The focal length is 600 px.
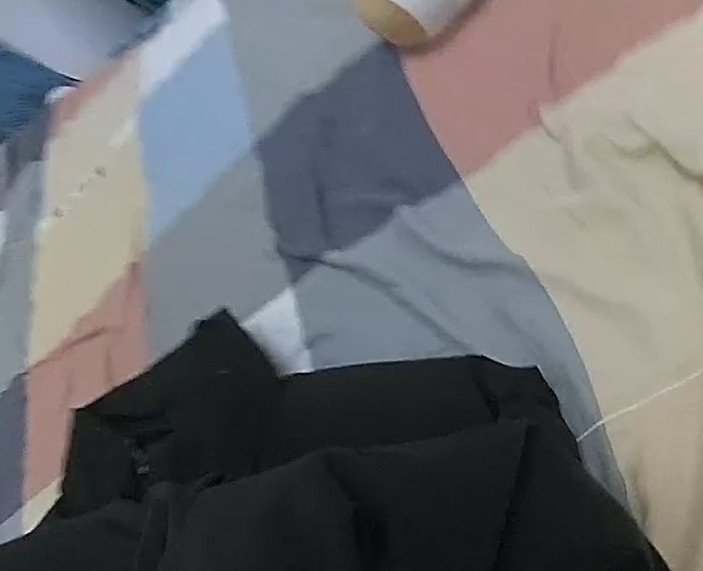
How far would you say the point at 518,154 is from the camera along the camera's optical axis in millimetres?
368

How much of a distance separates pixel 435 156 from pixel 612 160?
127 mm

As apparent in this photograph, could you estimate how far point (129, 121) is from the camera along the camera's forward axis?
0.73 meters

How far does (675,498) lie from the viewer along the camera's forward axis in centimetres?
23.0

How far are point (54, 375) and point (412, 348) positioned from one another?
1.450ft

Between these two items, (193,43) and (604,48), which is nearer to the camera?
(604,48)

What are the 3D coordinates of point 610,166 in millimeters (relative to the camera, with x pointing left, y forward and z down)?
(-153, 323, -72)

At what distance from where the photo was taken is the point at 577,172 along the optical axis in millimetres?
335

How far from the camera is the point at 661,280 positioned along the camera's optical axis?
11.01 inches

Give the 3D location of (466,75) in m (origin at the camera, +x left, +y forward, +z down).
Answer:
(-0.089, 0.418, -0.154)

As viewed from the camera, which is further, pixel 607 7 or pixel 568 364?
pixel 607 7

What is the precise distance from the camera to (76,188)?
2.468 feet

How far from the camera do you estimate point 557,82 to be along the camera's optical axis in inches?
14.60

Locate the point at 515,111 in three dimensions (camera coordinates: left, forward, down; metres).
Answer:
(-0.113, 0.381, -0.117)

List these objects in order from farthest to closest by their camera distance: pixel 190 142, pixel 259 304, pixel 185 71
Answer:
pixel 185 71
pixel 190 142
pixel 259 304

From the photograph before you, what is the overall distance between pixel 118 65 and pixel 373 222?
2.155ft

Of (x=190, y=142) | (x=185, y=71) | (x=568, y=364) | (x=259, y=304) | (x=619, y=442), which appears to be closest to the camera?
(x=619, y=442)

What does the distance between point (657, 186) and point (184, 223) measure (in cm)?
41.6

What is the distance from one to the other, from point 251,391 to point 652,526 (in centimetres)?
23.5

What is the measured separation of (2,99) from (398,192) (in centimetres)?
110.2

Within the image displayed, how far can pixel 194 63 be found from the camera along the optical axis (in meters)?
0.69

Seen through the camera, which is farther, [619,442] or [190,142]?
[190,142]

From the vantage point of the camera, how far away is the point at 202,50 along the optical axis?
2.266 ft
